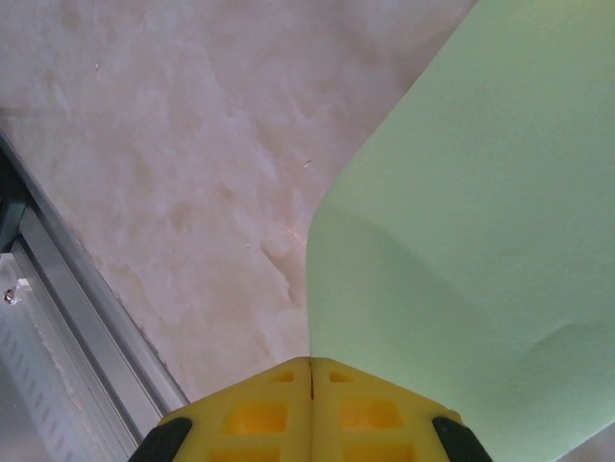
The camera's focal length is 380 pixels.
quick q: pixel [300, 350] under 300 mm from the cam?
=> yes
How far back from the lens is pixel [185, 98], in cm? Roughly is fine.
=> 17 cm
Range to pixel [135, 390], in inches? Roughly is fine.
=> 8 in
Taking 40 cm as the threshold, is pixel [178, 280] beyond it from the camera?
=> no
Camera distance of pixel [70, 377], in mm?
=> 227 mm
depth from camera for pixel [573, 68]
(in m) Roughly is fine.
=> 0.10 m
